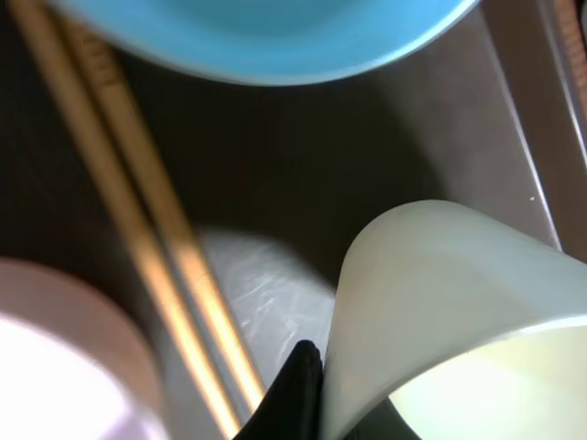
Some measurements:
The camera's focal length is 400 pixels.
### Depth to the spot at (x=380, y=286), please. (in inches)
3.6 inches from the camera.

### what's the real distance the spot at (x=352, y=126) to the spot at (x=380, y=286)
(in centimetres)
About 6.5 centimetres.

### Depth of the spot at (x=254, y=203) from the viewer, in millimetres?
Depth: 137 millimetres.

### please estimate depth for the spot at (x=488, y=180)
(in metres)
Depth: 0.150 metres.

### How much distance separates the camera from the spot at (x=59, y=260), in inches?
It's roughly 5.1 inches from the lens.

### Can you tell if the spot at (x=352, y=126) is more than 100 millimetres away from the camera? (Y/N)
Y

